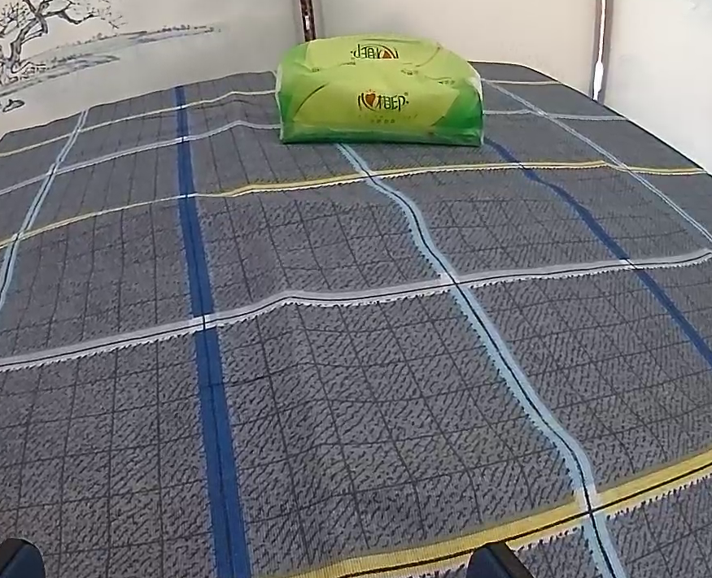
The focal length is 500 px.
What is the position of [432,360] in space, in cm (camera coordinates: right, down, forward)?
(2.7, 2.4, 17.5)

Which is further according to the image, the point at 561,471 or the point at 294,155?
the point at 294,155

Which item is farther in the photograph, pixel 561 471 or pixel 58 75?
pixel 58 75

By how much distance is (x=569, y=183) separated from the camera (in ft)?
0.99

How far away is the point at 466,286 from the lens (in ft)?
0.69

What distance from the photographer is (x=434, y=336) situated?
184 millimetres

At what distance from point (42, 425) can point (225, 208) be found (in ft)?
0.50

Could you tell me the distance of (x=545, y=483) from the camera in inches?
5.35

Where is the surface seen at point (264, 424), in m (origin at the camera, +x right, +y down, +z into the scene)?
(-0.028, 0.042, 0.150)

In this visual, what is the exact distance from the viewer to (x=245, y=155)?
0.32m

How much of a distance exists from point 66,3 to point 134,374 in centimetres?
58.2

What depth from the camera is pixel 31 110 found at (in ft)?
1.79

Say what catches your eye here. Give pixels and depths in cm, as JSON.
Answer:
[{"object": "green tissue pack", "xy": [378, 91], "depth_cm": 30.8}]

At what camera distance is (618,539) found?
12.1 cm

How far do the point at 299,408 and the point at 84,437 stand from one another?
0.241ft

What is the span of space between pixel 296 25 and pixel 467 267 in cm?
52.2

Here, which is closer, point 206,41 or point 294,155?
point 294,155

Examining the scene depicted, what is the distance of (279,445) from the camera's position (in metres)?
0.14
